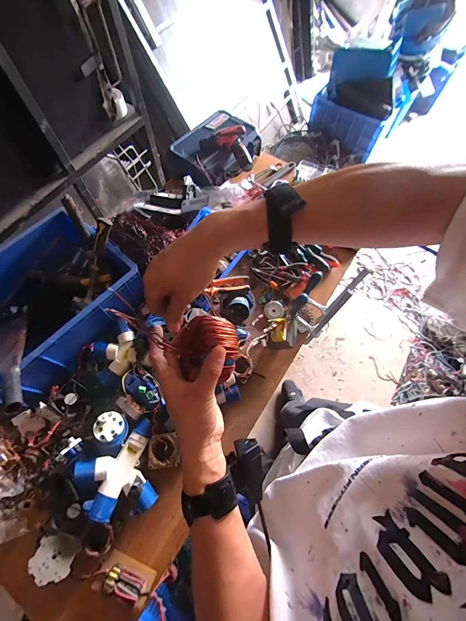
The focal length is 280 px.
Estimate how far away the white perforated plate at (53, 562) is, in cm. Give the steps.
Edge pixels: (62, 532), (40, 587)
True size ≈ 12.9 cm
Size in the image = √((62 - 40)² + (587 - 532)²) = 59 px
Distance from the camera = focal length × true size / size in the image = 280 × 12.9 / 59 = 61.2 cm
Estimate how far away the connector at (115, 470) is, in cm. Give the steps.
Edge pixels: (142, 418), (142, 512)
True size ≈ 23.3 cm
Size in the image = 512 - 418 = 94 px
Distance from the camera = focal length × true size / size in the image = 280 × 23.3 / 94 = 69.4 cm
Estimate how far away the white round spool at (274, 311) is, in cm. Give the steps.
Edge pixels: (263, 310), (284, 310)
True size ≈ 7.0 cm
Size in the image = 284 - 263 = 21 px
Distance from the camera = focal length × true size / size in the image = 280 × 7.0 / 21 = 93.3 cm
